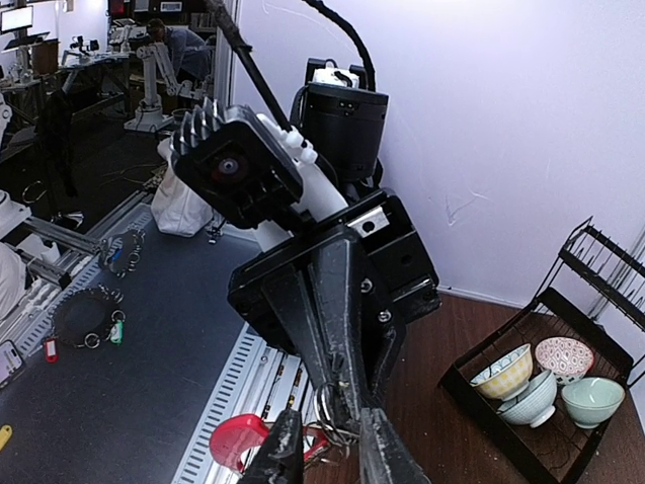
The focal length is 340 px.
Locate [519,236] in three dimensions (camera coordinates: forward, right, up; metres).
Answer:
(0.669, 0.432, 0.012)

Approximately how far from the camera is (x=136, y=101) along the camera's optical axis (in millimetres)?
3495

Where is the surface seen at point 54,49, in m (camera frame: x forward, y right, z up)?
(2.107, -2.440, 1.737)

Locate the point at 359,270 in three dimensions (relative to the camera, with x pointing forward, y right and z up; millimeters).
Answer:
(145, 16, -12)

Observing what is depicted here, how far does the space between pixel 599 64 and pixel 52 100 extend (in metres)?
2.282

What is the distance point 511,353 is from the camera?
518 millimetres

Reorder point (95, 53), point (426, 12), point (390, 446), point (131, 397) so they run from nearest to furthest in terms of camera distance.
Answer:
point (390, 446) < point (131, 397) < point (426, 12) < point (95, 53)

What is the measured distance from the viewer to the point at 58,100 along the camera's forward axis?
1.424 meters

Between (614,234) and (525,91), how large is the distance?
420 mm

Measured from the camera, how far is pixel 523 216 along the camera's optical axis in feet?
2.117

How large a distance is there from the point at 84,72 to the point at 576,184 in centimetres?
423.3

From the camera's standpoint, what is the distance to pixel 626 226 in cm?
59.2

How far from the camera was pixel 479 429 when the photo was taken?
45.3cm

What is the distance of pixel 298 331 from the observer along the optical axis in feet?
0.431

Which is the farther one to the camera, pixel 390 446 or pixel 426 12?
pixel 426 12

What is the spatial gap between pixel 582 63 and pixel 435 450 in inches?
28.11

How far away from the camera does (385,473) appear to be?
0.200ft

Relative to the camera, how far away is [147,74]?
1039 mm

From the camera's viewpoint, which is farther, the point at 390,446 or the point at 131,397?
the point at 131,397

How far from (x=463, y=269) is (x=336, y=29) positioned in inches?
22.46

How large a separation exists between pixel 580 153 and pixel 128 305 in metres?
0.924

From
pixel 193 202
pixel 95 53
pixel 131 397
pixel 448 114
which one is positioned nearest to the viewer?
pixel 131 397

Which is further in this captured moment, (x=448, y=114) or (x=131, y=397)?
(x=448, y=114)
